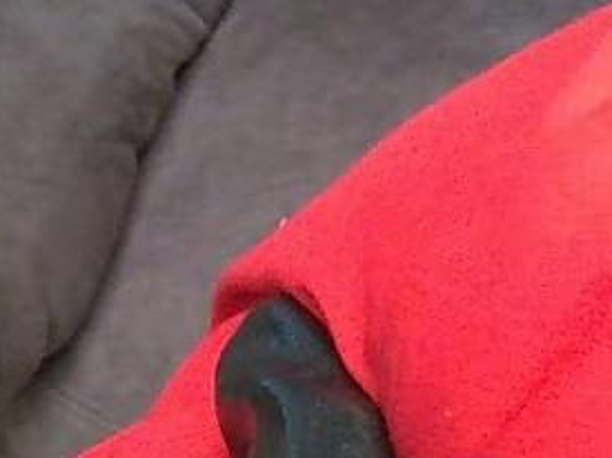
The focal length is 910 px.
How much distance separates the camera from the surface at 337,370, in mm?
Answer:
80
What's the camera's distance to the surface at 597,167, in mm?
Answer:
72
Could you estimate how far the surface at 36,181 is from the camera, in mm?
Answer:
357
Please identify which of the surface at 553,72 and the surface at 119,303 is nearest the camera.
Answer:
surface at 553,72
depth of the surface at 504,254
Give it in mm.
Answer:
71
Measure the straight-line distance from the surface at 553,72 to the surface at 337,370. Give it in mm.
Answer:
36
